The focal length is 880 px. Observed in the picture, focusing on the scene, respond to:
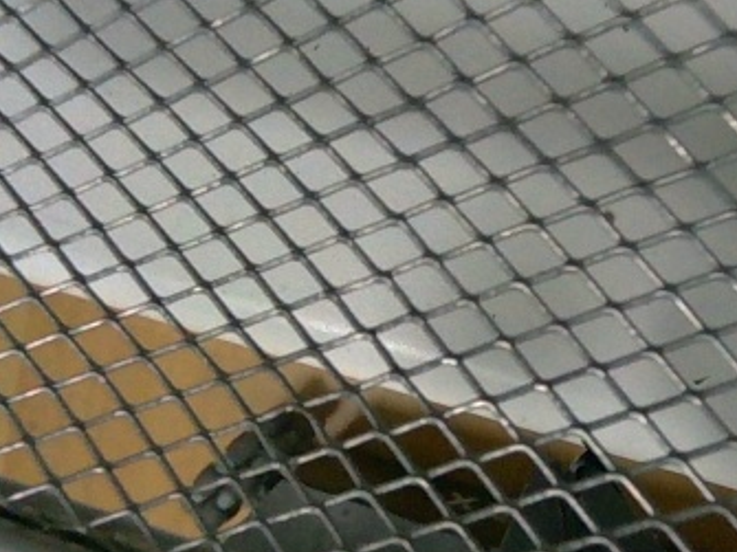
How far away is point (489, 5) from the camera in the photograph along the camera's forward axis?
0.135m

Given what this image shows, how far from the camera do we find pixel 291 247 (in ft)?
0.334

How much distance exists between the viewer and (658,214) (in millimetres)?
129

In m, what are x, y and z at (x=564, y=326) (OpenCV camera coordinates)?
(0.022, 0.006, 0.095)

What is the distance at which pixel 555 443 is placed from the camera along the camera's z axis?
133mm

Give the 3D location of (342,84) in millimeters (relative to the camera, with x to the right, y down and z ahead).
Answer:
(-4, -32, 145)

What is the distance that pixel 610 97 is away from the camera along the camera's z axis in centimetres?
12.9

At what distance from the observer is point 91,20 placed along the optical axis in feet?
0.514

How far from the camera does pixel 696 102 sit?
12.6 cm

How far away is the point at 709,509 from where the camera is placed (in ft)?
0.234

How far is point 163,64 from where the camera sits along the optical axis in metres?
0.154
